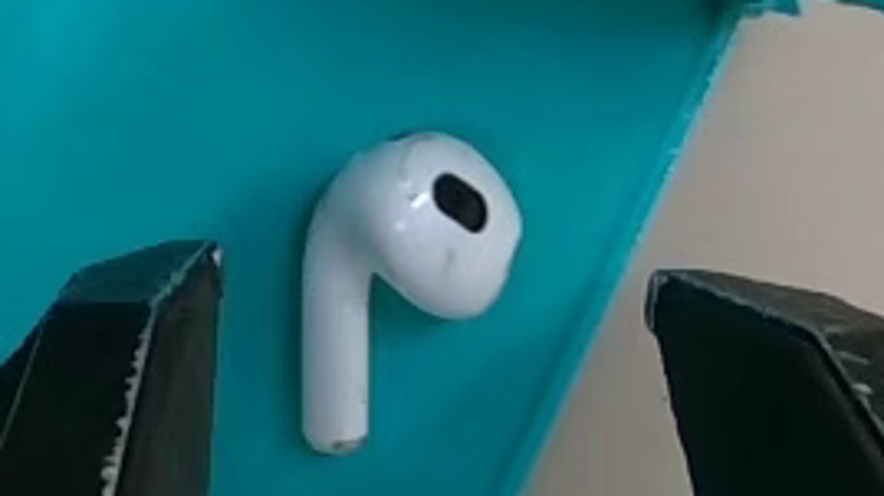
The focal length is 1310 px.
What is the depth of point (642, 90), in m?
0.117
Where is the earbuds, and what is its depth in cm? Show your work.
Location: (389, 257)
Edges: (300, 363), (484, 162)
Apparent size = √((484 − 300)² + (363 − 162)²) = 273 px
Actual size ≈ 2.4 cm
Distance from the camera = focal length × actual size ÷ apparent size = 1310 × 2.4 ÷ 273 = 11.5 cm
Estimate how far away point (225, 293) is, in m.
0.119
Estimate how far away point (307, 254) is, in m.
0.115
